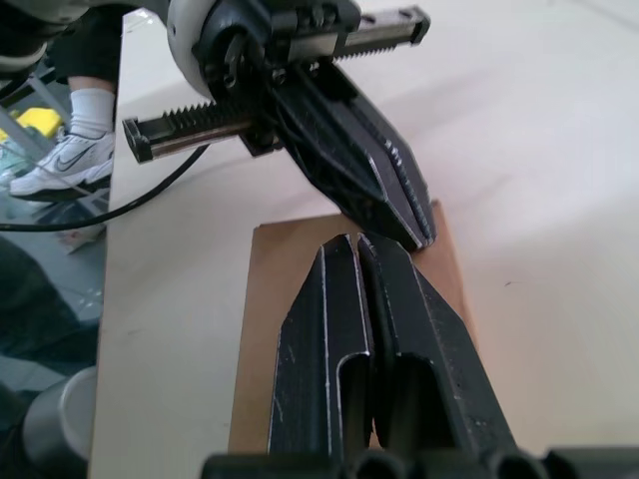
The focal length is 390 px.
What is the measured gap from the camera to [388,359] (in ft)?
0.20

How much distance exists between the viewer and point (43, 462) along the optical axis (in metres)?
0.29

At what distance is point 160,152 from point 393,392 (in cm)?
10.7

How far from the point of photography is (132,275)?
0.25 meters

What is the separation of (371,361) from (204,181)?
0.786 feet

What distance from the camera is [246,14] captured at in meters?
0.12

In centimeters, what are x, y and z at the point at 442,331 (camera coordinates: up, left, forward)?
(-1.6, -2.1, 6.5)

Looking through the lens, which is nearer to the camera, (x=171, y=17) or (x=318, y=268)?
(x=318, y=268)

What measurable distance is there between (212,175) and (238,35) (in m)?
0.16

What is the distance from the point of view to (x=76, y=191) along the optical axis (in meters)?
0.87

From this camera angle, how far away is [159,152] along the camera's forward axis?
12.9 centimetres

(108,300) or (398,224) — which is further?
(108,300)

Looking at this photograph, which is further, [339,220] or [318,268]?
[339,220]

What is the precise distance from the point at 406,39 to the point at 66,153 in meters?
0.93

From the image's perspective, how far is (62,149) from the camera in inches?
34.20

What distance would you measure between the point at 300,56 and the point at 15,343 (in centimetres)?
92.8

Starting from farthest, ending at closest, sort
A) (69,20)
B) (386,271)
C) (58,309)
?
(58,309) → (69,20) → (386,271)

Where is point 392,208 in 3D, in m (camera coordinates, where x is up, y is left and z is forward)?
(0.008, -0.022, 0.111)

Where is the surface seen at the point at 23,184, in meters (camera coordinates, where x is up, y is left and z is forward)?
(0.115, 0.646, 0.860)

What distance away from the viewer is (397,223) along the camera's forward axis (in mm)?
111

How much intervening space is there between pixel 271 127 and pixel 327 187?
3.6 centimetres

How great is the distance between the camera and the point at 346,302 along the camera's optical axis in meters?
0.07

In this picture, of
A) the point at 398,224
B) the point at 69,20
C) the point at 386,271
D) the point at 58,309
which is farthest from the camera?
the point at 58,309
